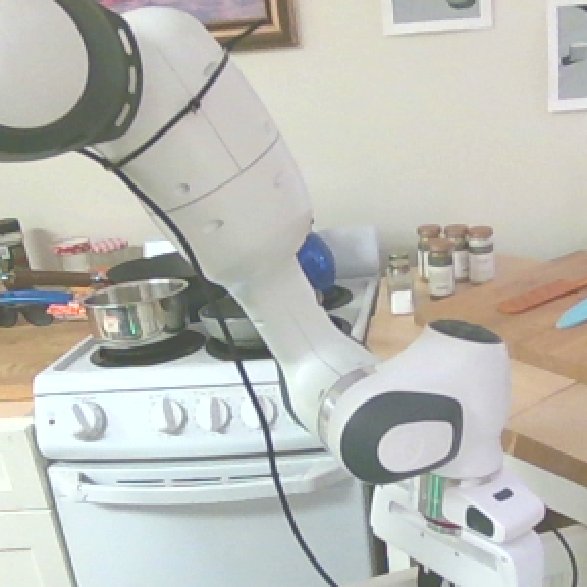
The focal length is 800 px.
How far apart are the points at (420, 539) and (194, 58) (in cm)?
49.8
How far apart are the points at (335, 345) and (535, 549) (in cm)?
25.8
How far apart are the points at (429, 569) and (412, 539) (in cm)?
3.6
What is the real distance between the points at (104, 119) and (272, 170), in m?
0.123
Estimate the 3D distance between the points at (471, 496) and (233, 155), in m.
0.368
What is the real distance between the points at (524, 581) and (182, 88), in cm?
49.3
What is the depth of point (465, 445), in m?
0.709
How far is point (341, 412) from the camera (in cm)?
66.2
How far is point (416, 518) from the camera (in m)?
0.800
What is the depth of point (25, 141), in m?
0.404
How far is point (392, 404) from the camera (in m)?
0.648
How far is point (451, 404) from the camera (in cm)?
67.2
